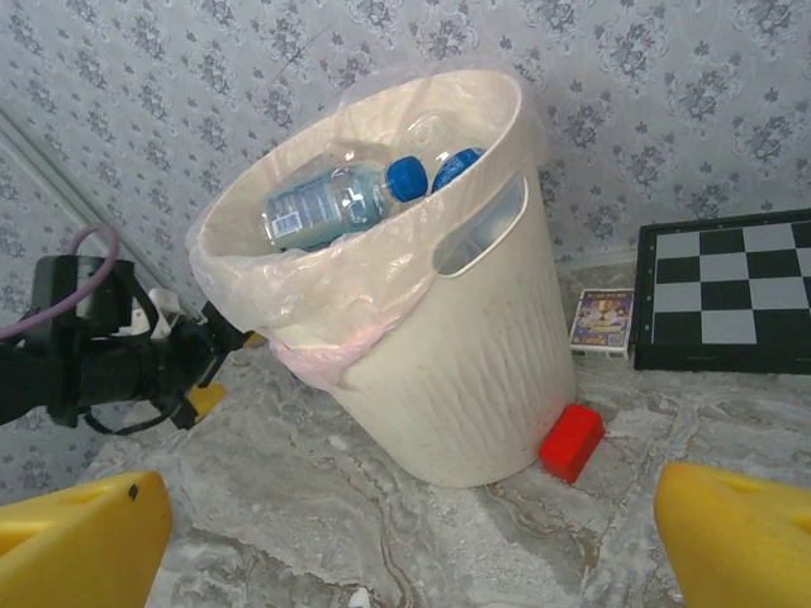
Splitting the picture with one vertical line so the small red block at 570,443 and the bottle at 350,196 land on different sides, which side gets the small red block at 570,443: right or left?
right

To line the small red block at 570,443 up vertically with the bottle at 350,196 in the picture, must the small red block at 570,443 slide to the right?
no

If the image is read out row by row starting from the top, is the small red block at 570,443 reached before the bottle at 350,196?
no

